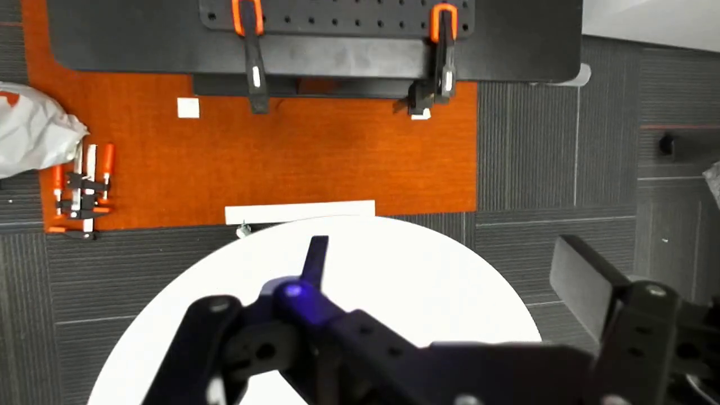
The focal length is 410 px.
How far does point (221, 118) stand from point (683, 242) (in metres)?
1.679

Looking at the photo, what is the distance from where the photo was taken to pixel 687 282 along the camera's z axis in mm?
1570

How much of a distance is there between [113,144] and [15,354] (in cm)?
61.6

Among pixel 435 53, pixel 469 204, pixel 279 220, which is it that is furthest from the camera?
pixel 469 204

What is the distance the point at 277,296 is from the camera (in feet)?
0.371

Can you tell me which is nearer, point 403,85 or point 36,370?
point 403,85

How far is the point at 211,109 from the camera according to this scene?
1.123 meters

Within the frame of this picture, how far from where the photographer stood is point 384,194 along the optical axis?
1252 mm

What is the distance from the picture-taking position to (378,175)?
1.242 m

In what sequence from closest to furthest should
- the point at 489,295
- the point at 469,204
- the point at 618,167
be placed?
the point at 489,295, the point at 469,204, the point at 618,167

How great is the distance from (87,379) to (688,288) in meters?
2.051

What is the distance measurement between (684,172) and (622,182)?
263mm

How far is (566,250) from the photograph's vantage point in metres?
0.149

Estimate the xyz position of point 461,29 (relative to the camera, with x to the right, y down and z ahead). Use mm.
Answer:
(112, -199, 471)

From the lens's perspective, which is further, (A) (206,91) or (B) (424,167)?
(B) (424,167)

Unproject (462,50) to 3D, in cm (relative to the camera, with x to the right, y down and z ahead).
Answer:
(11.7, -18.1, 48.4)

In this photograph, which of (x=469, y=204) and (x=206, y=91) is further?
(x=469, y=204)

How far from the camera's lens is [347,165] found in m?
1.220

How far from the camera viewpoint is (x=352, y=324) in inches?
3.68

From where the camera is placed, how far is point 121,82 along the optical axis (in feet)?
3.490

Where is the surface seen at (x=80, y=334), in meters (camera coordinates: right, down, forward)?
(-0.766, 0.354, 1.122)

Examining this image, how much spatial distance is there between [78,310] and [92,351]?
0.393 feet

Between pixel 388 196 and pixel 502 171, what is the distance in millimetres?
393
